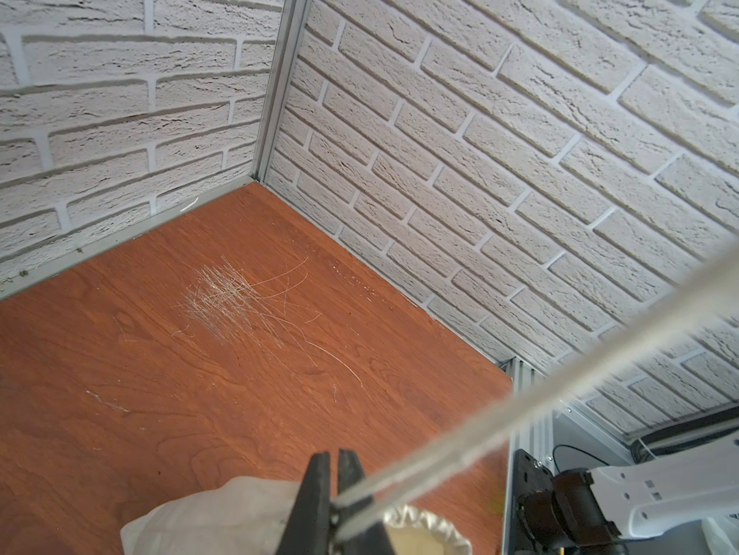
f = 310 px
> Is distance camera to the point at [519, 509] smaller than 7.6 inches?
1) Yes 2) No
2
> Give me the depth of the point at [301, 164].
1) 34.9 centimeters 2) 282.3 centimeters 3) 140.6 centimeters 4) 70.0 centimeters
4
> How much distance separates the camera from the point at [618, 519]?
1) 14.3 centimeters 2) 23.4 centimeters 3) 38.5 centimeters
3
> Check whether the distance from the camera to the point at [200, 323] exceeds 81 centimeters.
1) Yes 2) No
2
